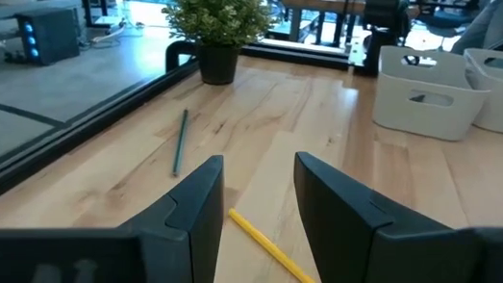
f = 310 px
Along the tool axis, the yellow pencil at <269, 244> sits beyond the tool tip by 0.122 meters.
The horizontal offset in the image from the tool tip to the yellow pencil at <269, 244> is 0.025 meters to the right.
In image space, the end effector points at the yellow pencil at <269, 244> after moving down.
